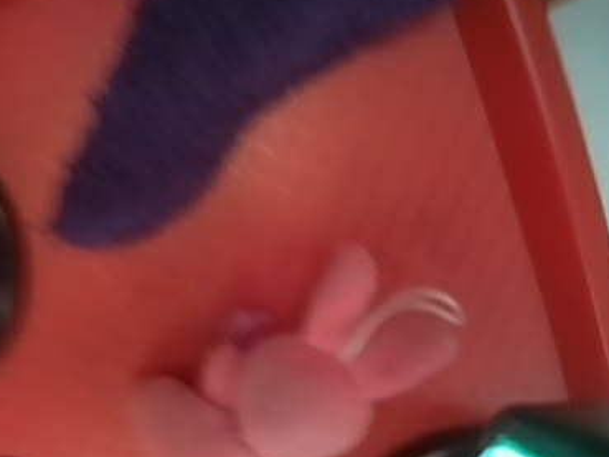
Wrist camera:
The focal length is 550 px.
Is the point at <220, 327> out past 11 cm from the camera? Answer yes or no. Yes.
